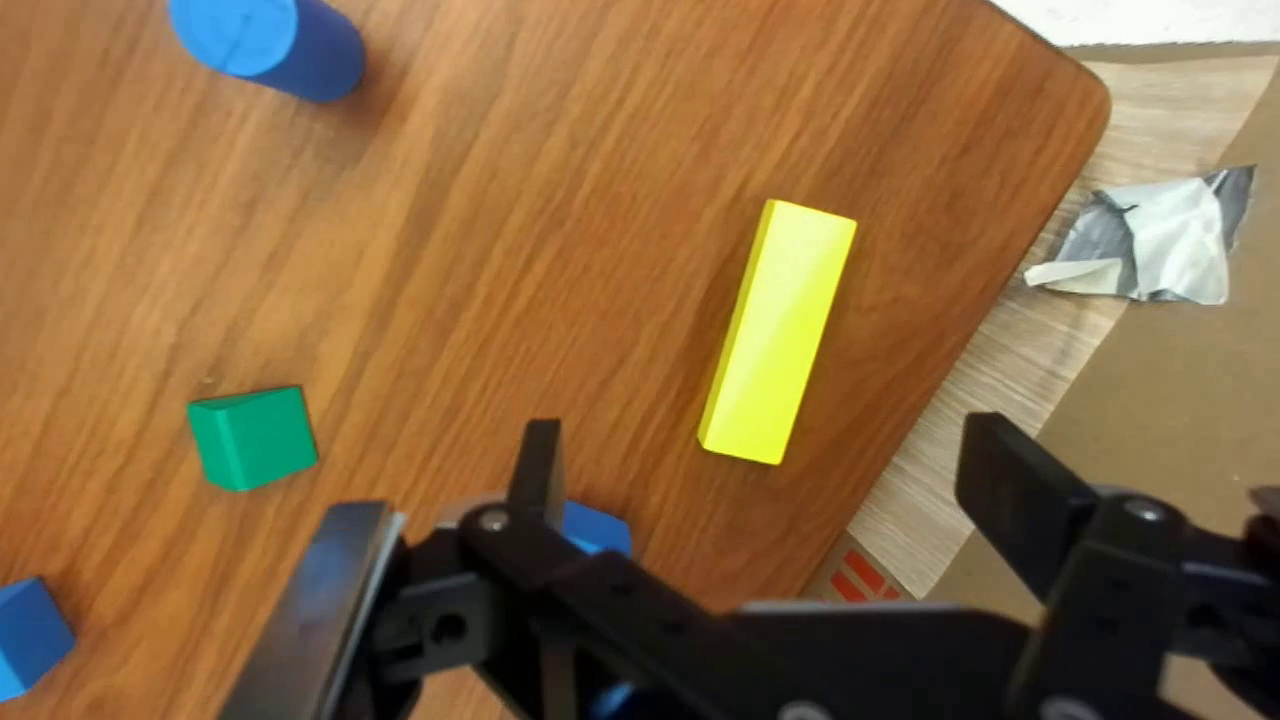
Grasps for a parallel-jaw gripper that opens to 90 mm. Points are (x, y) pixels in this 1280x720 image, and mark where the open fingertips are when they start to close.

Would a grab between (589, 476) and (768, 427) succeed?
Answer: No

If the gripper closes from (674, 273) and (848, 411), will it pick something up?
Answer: Yes

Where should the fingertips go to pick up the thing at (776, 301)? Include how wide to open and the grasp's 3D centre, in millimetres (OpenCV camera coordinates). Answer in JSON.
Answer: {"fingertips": [[700, 314], [836, 349]], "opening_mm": 53, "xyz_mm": [46, -11, 266]}

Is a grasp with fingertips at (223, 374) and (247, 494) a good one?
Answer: Yes

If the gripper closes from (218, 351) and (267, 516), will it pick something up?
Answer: Yes

